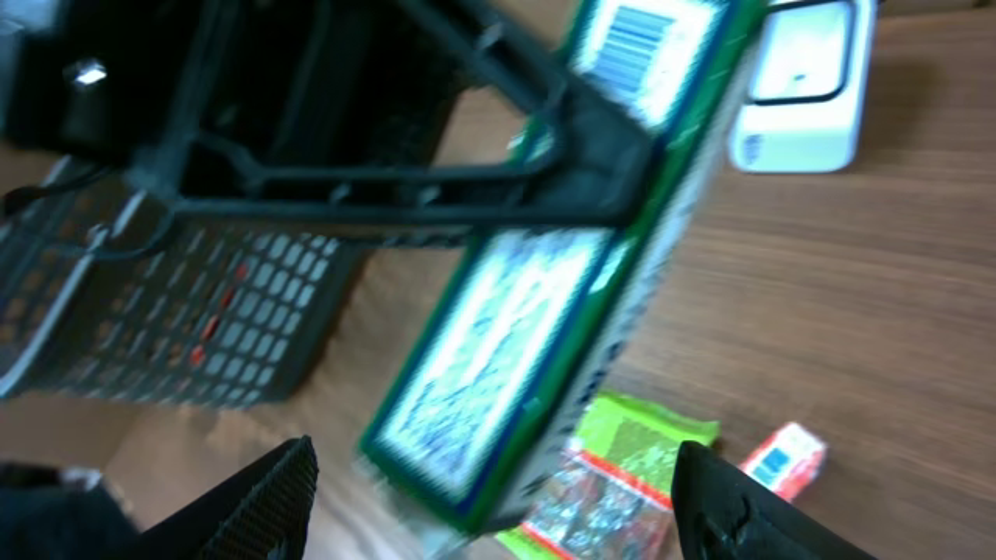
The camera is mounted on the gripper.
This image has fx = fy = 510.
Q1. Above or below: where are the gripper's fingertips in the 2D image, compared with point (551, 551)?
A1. Above.

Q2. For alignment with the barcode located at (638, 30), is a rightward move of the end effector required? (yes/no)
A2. Yes.

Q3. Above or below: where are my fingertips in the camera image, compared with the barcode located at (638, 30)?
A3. Below.

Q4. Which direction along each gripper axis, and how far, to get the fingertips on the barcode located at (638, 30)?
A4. 2.2 cm to the right, 7.4 cm up, 1.2 cm forward.

